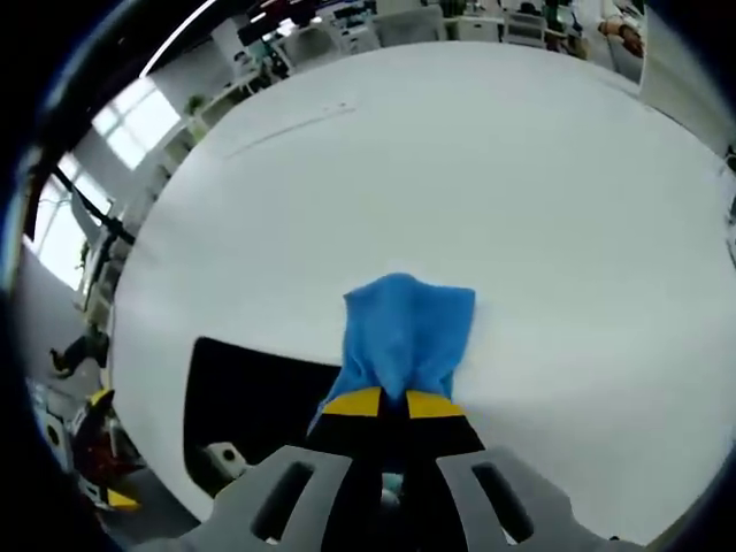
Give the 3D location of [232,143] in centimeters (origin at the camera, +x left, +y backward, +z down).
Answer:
(35.1, -42.7, -32.7)

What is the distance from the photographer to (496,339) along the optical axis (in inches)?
5.22

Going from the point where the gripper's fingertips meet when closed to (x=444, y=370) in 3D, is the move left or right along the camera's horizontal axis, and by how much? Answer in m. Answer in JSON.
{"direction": "right", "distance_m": 0.020}

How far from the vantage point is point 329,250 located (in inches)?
7.59

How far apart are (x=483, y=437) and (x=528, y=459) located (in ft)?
0.116

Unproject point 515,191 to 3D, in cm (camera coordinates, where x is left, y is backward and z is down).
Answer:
(-11.4, -17.4, -7.6)

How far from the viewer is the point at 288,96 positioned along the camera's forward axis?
1.594 ft

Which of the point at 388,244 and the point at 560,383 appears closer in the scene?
the point at 560,383

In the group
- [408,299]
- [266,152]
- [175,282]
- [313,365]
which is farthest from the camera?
[266,152]

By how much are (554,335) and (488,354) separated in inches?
1.86

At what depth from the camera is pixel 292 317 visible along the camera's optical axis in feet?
0.572

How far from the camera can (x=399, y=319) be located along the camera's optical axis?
11.3 centimetres

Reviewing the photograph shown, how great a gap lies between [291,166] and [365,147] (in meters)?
0.101

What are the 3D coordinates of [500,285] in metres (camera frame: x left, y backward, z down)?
(-0.078, -0.146, 0.003)

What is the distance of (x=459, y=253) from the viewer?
0.534 feet

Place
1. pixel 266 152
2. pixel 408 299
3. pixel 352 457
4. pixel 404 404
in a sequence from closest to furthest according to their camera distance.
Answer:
pixel 352 457
pixel 404 404
pixel 408 299
pixel 266 152

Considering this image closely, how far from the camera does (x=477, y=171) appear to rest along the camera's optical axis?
0.630 ft

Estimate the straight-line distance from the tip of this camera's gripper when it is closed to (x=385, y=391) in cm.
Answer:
2.8

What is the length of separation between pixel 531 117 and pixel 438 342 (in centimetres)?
31.1

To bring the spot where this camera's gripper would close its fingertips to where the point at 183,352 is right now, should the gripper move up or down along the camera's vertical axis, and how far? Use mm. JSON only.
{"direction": "down", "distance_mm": 23}

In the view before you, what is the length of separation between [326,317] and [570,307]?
171 millimetres

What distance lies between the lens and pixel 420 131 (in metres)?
0.240

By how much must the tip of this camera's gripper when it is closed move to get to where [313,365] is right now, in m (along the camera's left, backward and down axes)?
(0.056, -0.021, 0.000)

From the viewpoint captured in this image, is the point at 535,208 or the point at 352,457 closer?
the point at 352,457

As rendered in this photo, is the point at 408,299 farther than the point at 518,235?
No

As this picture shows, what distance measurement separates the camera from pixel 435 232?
0.175m

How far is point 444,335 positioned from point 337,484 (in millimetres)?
87
